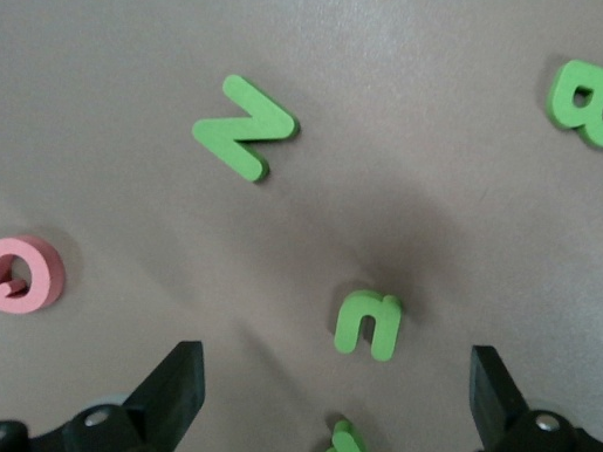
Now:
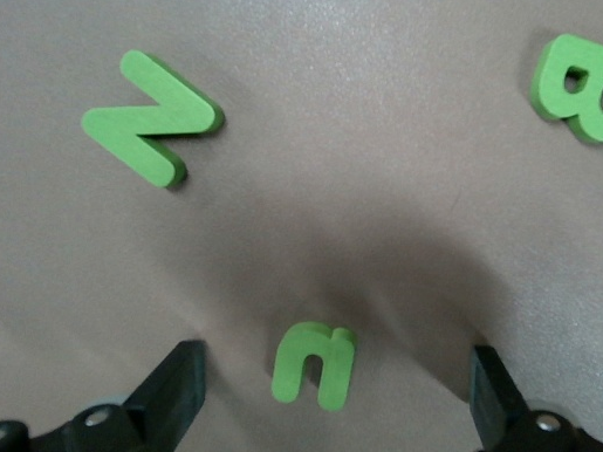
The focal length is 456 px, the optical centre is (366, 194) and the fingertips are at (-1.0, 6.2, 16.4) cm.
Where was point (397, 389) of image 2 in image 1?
[435, 345]
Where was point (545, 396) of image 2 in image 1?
[557, 356]
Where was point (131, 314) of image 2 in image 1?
[223, 282]
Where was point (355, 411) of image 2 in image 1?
[400, 362]
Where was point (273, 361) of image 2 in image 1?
[335, 320]
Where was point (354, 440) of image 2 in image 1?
[398, 388]
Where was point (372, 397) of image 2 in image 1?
[415, 351]
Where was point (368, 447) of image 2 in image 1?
[410, 394]
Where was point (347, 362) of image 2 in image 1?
[395, 322]
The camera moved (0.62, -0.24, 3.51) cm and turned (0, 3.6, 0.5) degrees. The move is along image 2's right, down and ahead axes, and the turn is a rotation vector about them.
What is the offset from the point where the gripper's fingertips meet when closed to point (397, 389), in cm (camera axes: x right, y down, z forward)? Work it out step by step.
Match in image 1: (435, 345)
Lens distortion: small
Without the rotation = (435, 345) rotated by (0, -3.6, -0.5) degrees = (407, 343)
Disparity in y = 343 - 389 = -46 px
Pixels from centre = 343 - 194 = 149 px
Depth = (focal length * move down - pixels from centre * move ahead) / disparity = (456 * (-0.24) - 149 * 3.51) / (-46) = (-109.44 - 522.99) / (-46) = -632.43 / (-46) = 13.7 cm
Right of the camera = (x - centre x) * depth / focal length = (397 - 366) * 13.7 / 456 = 0.9 cm
Down from the camera = (y - centre y) * depth / focal length = (389 - 194) * 13.7 / 456 = 5.9 cm
Offset = (right, down, depth) - fingertips = (0.9, 5.9, 13.7) - (-1.0, 6.2, 16.4) = (1.9, -0.3, -2.7) cm
Between the fingers? maybe
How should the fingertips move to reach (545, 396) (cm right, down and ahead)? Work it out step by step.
Match in image 1: (557, 356)
Lens distortion: small
Without the rotation = (557, 356) rotated by (0, -3.6, -0.5) degrees = (526, 351)
Disparity in y = 351 - 396 = -45 px
Pixels from centre = 351 - 194 = 157 px
Depth = (focal length * move down - pixels from centre * move ahead) / disparity = (456 * (-0.24) - 157 * 3.51) / (-45) = (-109.44 - 551.07) / (-45) = -660.51 / (-45) = 14.7 cm
Right of the camera = (x - centre x) * depth / focal length = (545 - 366) * 14.7 / 456 = 5.8 cm
Down from the camera = (y - centre y) * depth / focal length = (396 - 194) * 14.7 / 456 = 6.5 cm
Offset = (right, down, depth) - fingertips = (5.8, 6.5, 14.7) - (-1.0, 6.2, 16.4) = (6.8, 0.3, -1.7) cm
Between the fingers? no
